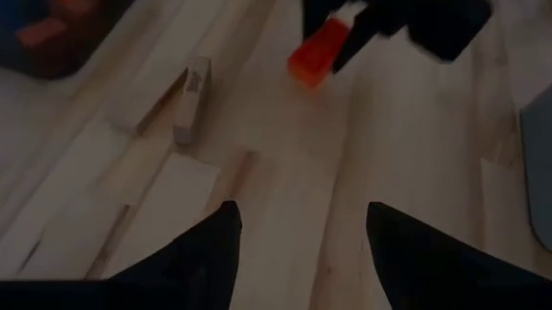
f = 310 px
Q: How far should I advance the hand so its fingertips are level with the pale wooden block at (195, 94)?
Options: 9.6 cm | 16.0 cm
A: 16.0 cm
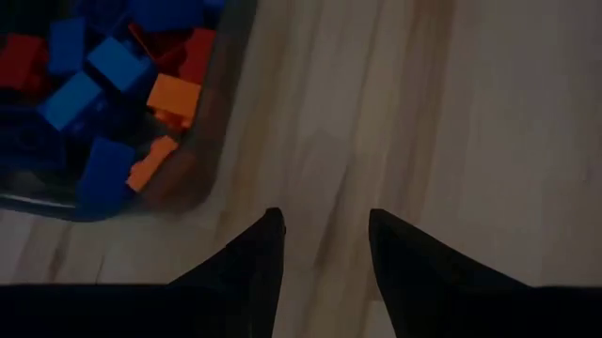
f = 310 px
Q: How far should I advance the hand so its fingertips are level with the small blue brick at (68, 29)?
Options: 3.9 cm | 14.1 cm | 6.0 cm | 9.2 cm
A: 9.2 cm
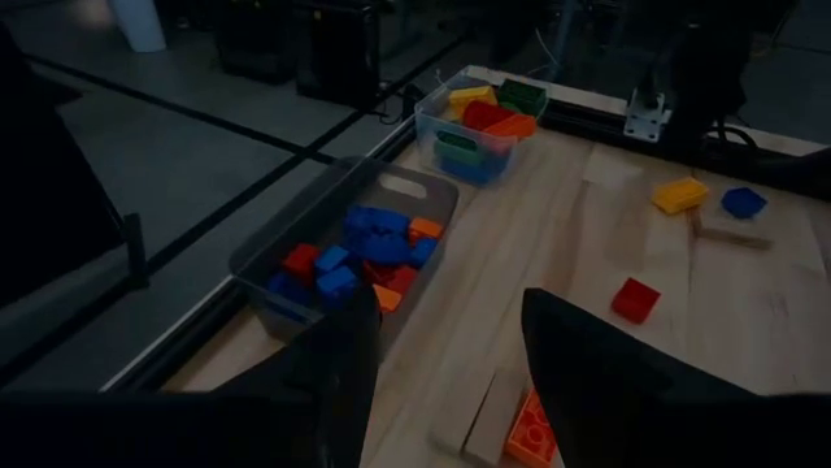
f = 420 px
Q: How far should I advance the hand so its fingertips are level with the orange brick at (529, 443)?
Options: 27.2 cm | 6.5 cm | 55.7 cm | 13.3 cm
A: 13.3 cm
